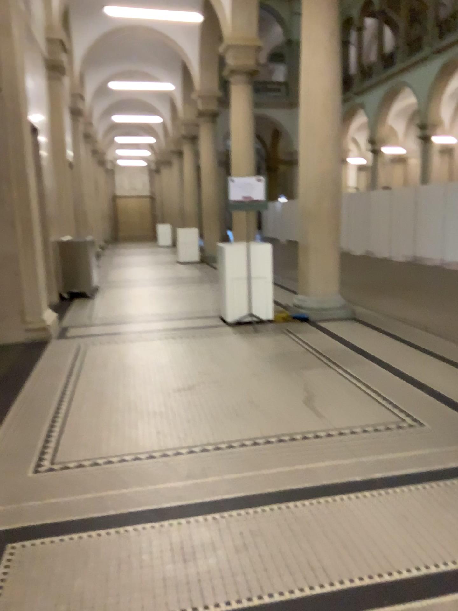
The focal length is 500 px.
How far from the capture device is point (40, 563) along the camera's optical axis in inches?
80.9

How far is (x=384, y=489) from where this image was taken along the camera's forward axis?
8.23 ft

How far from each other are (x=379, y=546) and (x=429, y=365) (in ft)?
8.47

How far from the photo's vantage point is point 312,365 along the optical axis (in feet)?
14.7

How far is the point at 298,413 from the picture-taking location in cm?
347

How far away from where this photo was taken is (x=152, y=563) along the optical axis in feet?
6.68

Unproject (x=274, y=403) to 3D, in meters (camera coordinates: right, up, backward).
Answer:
(0.32, -0.72, -3.64)

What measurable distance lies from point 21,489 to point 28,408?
119 centimetres

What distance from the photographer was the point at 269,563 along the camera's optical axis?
2010 mm

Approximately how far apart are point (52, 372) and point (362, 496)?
3.06 m

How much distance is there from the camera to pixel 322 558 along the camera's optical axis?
202cm

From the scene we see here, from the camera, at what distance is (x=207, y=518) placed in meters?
2.33

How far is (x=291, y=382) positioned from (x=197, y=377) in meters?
0.79

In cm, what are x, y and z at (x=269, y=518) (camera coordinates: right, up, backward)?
(18, -99, -231)

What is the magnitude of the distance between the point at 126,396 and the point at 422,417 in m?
2.15

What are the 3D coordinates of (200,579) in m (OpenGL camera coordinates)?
(-0.11, -1.07, -1.94)

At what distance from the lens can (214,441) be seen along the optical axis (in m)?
3.08
